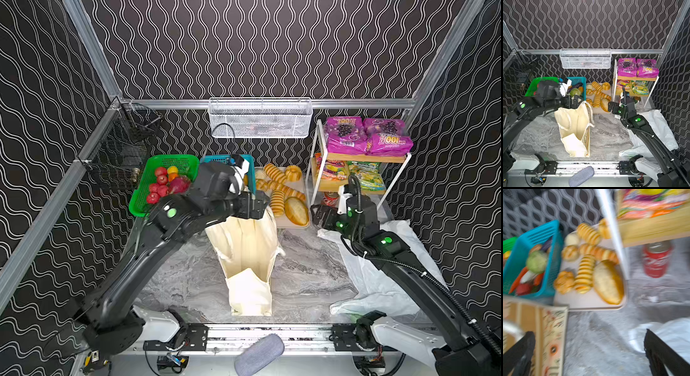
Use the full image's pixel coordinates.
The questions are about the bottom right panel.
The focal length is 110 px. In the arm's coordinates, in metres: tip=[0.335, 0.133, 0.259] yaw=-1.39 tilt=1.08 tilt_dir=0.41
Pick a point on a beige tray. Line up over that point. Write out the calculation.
Beige tray: at (584, 301)
Going straight down, the gripper lands at: (625, 344)
Error right in the image: about -0.118 m
Error up in the image: about 0.125 m
Image right, in the arm's axes = (cos(yaw), sin(yaw)) = (cos(-1.39), sin(-1.39)) = (0.180, -0.984)
Image up, in the arm's axes = (-sin(yaw), cos(yaw)) = (0.984, 0.180)
Move = error right * image right + error up * image up = -0.118 * (0.180, -0.984) + 0.125 * (0.984, 0.180) = (0.102, 0.139) m
New position = tip + move = (0.335, 0.133) + (0.102, 0.139) = (0.437, 0.272) m
Distance to move = sqrt(0.102^2 + 0.139^2) = 0.172 m
Already lined up (within 0.02 m)? 0.172 >= 0.02, so no
